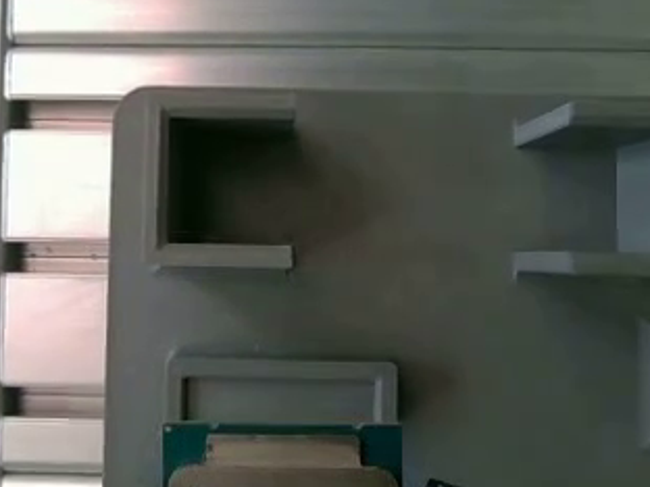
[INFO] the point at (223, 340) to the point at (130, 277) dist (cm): 3
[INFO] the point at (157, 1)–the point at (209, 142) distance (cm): 5
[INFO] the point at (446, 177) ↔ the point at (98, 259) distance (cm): 10
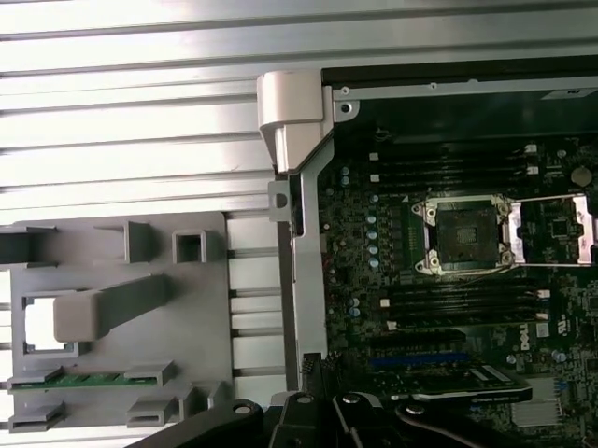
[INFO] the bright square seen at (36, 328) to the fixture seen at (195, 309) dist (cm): 15
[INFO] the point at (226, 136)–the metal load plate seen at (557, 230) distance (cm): 34
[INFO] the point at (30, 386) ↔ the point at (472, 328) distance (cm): 42
